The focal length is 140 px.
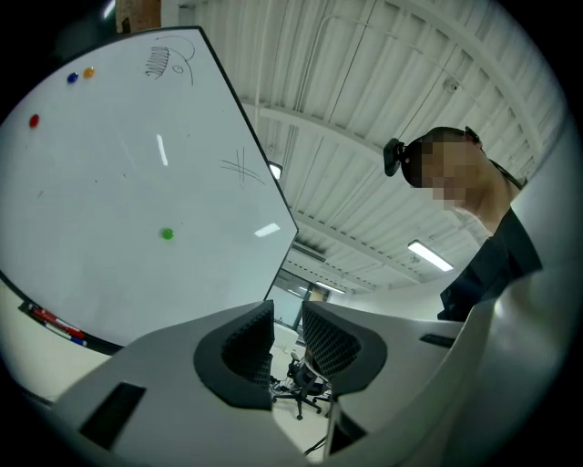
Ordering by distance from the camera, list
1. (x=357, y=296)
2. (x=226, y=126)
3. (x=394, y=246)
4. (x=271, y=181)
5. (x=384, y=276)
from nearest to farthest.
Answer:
(x=226, y=126) < (x=271, y=181) < (x=394, y=246) < (x=384, y=276) < (x=357, y=296)

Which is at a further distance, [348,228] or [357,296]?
[357,296]

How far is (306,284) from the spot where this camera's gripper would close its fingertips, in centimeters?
416.4

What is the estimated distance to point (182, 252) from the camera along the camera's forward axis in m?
0.35

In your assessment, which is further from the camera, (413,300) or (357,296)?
(357,296)

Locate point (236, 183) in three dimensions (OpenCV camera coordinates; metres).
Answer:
(-0.208, -0.188, 0.485)

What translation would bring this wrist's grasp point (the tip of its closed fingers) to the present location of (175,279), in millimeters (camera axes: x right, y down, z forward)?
(-356, 85, 219)

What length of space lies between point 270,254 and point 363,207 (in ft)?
6.11

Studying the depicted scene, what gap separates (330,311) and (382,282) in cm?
457.8

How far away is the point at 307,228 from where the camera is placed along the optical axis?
116.37 inches

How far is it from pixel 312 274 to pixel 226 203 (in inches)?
153.11

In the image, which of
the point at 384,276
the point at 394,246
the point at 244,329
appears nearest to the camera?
the point at 244,329

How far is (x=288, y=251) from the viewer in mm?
897

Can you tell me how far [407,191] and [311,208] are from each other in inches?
62.24

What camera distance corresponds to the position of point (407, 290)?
2.80 meters

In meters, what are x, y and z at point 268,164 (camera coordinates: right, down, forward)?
(-0.111, -0.331, 0.616)

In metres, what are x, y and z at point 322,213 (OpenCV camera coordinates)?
(0.579, -0.368, 2.540)

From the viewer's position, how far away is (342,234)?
273.9 cm

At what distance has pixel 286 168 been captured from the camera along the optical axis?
2.02 metres

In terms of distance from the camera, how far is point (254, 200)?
582mm

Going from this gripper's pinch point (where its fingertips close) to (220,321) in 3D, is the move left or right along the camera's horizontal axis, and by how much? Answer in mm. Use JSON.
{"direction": "left", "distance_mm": 51}

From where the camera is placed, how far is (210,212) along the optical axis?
41.5 centimetres

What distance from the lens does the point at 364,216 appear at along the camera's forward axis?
2136mm

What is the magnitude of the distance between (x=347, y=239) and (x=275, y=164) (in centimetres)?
201.4

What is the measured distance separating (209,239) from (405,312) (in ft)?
13.72

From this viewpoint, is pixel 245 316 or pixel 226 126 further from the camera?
pixel 226 126

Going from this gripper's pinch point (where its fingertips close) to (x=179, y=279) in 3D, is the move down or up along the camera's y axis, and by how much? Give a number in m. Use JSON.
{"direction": "down", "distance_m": 0.088}
